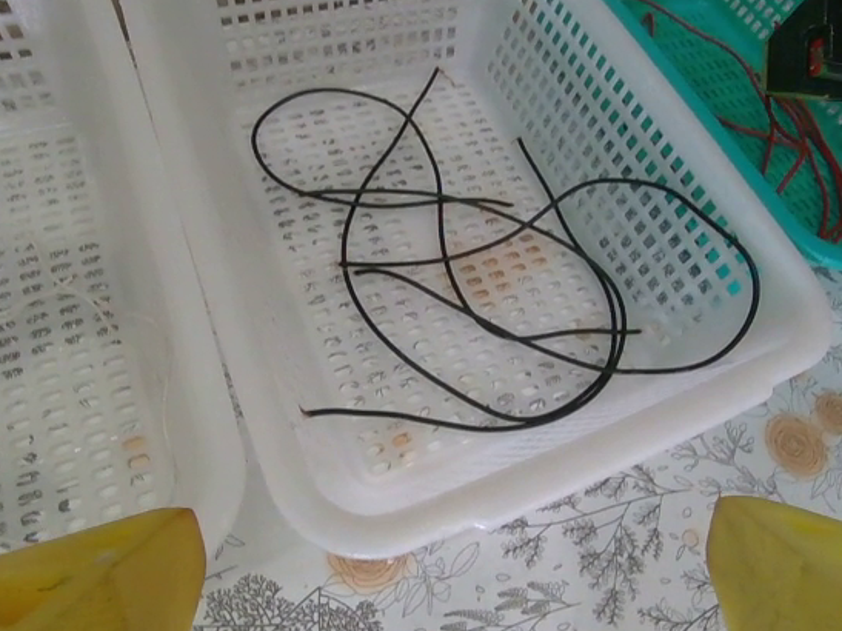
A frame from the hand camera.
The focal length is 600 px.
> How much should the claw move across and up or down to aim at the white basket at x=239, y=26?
Shift it 13.2 cm left and 7.1 cm up.
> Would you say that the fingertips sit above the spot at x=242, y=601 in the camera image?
Yes.
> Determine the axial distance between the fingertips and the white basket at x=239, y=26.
34.6 cm from the fingertips.
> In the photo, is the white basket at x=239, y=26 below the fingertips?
No.
